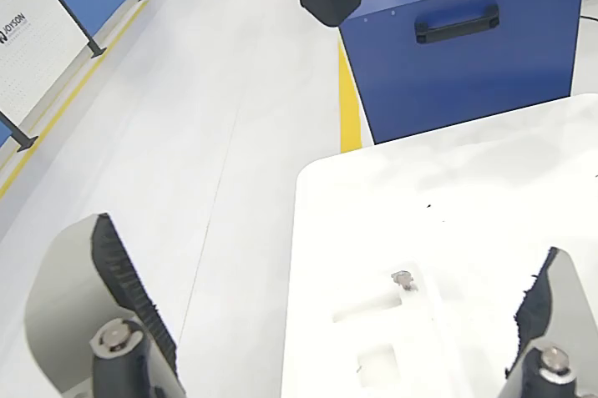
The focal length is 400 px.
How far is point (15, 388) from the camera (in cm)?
149.0
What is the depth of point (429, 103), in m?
0.806
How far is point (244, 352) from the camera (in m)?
1.318
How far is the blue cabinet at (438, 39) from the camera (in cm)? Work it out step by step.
Actual size ≈ 40.2 cm
Opposite edges: (350, 61), (579, 4)
Size in the image = sqrt((579 - 350)^2 + (61 - 4)^2) = 236 px
Distance from the camera = focal length * actual size / size in the image = 400 * 40.2 / 236 = 68.1 cm
